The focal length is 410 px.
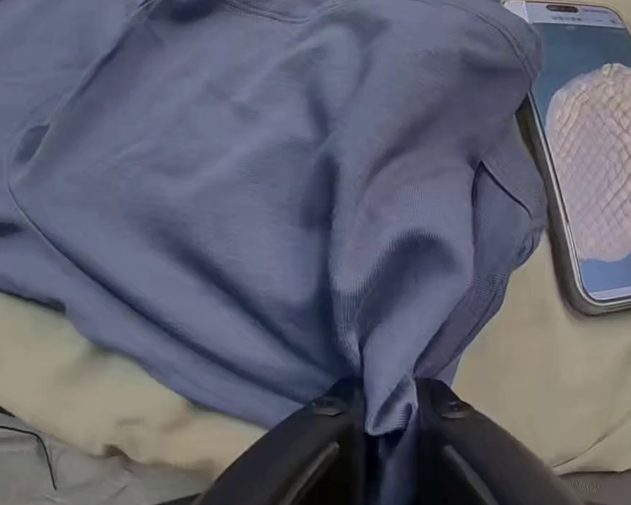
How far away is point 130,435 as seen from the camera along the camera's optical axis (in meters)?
0.118

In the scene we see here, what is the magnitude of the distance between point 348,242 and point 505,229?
0.053 metres

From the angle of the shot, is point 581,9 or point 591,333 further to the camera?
point 581,9

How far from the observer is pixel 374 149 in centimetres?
10.3

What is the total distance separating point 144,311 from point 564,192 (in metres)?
0.147

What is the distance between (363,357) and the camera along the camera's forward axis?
0.331ft

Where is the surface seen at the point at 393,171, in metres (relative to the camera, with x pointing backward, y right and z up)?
(-0.106, 0.021, 0.022)

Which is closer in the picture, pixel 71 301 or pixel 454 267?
pixel 454 267

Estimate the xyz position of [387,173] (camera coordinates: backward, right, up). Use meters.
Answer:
(-0.105, 0.019, 0.021)

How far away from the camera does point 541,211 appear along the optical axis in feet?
0.400

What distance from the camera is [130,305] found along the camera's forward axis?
0.128 m

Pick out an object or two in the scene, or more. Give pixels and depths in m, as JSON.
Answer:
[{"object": "phone", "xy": [623, 148], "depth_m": 0.122}]

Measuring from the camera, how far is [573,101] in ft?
0.428

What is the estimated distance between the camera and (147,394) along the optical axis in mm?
123

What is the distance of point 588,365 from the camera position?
110mm

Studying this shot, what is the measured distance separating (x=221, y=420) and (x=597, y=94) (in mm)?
186

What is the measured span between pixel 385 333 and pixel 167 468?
0.084 metres
